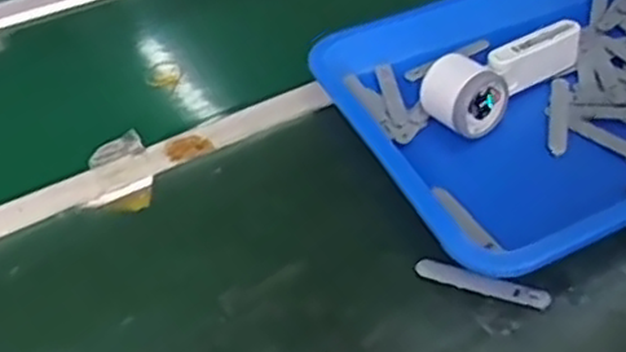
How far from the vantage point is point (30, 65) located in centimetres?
104.2

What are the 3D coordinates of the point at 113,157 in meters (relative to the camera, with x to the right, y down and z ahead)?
(-0.164, -0.017, 0.703)

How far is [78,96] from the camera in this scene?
1.07 meters

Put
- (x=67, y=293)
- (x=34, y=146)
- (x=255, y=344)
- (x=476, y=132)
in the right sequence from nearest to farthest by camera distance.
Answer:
(x=255, y=344), (x=67, y=293), (x=476, y=132), (x=34, y=146)

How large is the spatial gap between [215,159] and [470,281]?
24.8cm

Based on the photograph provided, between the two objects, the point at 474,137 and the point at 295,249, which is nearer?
the point at 295,249

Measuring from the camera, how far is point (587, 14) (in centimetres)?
79.9

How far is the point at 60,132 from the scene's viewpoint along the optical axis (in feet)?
3.46

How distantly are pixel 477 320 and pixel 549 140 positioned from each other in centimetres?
19.8

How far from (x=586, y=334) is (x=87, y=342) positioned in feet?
1.07

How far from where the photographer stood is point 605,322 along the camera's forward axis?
1.688 ft

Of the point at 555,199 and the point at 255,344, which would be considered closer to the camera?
the point at 255,344

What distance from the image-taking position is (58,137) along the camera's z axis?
1054mm

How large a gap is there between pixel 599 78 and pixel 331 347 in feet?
1.17

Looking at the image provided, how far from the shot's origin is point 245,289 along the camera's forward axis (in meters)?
0.57

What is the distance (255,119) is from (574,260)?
1.016ft

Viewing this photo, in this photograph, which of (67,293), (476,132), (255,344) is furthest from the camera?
(476,132)

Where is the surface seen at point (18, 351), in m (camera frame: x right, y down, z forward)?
(-0.189, 0.113, 0.565)

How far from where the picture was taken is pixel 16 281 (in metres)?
0.61

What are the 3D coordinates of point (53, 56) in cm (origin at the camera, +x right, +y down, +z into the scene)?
(-31.8, -15.1, 105.0)

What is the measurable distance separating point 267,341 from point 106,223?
180 millimetres

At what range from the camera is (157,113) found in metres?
1.14

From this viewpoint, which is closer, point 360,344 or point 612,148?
point 360,344
